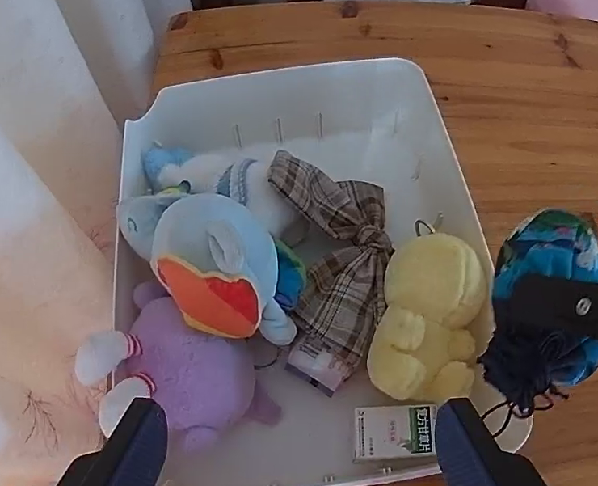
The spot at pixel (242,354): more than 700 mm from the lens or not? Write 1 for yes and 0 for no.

0

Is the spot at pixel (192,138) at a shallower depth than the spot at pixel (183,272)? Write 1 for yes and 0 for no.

0

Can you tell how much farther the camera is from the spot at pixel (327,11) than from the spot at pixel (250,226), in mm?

231 mm

